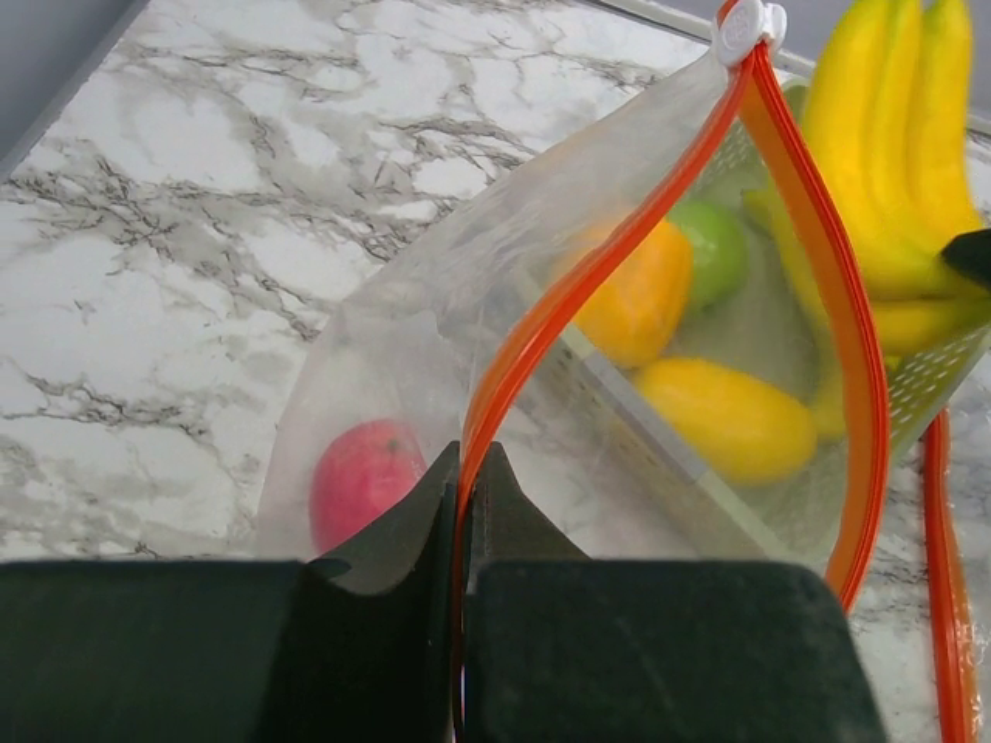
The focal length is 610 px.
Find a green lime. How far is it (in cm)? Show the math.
Location: (709, 225)
Opposite edges: (702, 200), (722, 297)
Size in pixels = sqrt((722 - 702)**2 + (297 - 200)**2) = 99 px
Real size ~ 6.0 cm
Distance from the camera = focal length * real size / size in pixels = 610 * 6.0 / 99 = 37.0 cm
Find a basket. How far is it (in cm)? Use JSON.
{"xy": [714, 527], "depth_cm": 30.9}
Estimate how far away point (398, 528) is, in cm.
9.0
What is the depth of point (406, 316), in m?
0.372
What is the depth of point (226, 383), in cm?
34.7
